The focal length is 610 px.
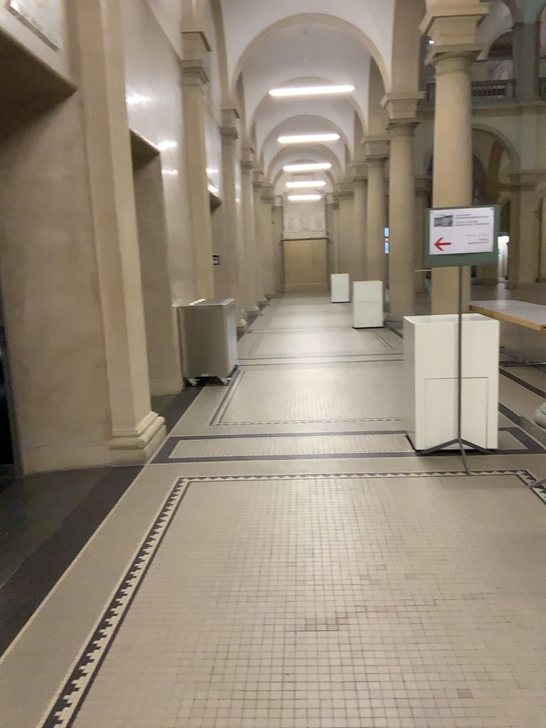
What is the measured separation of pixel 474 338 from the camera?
14.6ft

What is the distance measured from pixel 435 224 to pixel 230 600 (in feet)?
9.33

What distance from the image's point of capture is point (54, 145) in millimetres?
4262

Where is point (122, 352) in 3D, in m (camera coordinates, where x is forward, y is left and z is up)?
(4.67, 1.17, 0.07)

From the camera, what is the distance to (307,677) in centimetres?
219

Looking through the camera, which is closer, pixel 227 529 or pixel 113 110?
pixel 227 529

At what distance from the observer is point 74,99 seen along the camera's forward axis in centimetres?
427

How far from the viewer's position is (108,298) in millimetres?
4555

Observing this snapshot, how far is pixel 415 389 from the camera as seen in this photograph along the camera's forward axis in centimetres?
457

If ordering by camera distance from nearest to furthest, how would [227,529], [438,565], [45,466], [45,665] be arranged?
[45,665] → [438,565] → [227,529] → [45,466]

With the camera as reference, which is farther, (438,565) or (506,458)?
(506,458)

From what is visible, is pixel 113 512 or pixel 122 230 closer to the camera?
pixel 113 512

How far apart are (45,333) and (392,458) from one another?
2721 millimetres

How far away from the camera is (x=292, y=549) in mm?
3162

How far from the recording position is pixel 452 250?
4.16 meters

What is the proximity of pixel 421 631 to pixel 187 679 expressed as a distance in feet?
3.06

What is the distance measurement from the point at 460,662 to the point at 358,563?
2.63 ft

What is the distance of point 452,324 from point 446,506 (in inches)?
57.0

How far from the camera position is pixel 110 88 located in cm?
437

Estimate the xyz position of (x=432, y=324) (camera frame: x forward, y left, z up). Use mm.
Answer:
(4484, -1169, 278)

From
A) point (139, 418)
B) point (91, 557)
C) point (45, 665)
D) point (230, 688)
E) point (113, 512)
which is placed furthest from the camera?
point (139, 418)

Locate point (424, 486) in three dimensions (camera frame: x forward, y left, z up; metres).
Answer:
(3.95, -0.97, -0.81)

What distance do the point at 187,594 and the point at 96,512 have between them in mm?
1173
